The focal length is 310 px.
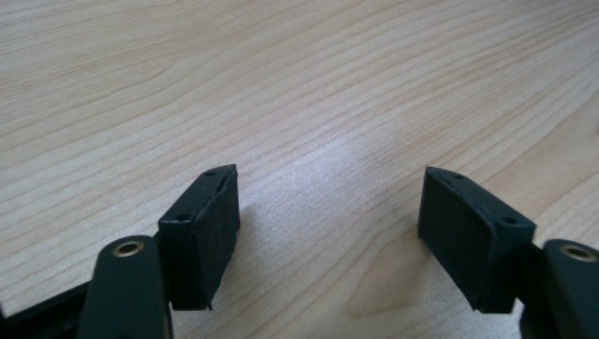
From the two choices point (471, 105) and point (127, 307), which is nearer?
point (127, 307)

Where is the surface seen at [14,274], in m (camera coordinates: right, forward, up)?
(-0.094, 0.100, -0.035)

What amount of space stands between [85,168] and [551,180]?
0.598ft

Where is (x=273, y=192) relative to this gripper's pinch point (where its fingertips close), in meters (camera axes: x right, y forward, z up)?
(-0.019, 0.001, -0.001)

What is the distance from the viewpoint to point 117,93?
0.453ft

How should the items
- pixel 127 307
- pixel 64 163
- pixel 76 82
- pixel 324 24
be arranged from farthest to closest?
1. pixel 324 24
2. pixel 76 82
3. pixel 64 163
4. pixel 127 307

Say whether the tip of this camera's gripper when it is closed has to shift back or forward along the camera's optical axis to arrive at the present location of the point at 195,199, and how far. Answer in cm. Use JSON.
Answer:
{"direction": "back", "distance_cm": 4.1}

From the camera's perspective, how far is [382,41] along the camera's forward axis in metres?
0.155

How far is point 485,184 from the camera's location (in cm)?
11.8

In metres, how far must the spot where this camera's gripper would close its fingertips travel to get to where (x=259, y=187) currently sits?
0.025

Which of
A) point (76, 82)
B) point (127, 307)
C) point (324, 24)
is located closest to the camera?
point (127, 307)

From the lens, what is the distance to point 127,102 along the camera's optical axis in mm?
136

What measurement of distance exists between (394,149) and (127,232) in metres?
0.105

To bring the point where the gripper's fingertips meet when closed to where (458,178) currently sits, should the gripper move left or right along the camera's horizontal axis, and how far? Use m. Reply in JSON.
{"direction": "right", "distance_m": 0.033}

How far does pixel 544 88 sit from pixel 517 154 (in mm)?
43

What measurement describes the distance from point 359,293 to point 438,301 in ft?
0.084

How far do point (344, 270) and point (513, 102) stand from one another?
11.0 centimetres

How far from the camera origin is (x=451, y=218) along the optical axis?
0.255 feet

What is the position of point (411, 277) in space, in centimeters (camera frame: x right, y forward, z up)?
(3.7, 10.1, -3.6)

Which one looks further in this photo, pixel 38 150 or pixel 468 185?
pixel 38 150

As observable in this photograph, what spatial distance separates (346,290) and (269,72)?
0.331ft

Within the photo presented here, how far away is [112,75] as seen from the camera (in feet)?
0.470

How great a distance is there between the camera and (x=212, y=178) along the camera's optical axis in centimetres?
8.3

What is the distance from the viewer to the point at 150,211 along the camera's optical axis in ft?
0.366

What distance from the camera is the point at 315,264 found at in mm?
102

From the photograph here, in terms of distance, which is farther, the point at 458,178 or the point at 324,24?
the point at 324,24

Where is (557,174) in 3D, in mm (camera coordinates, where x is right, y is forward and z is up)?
(101, 120, -2)
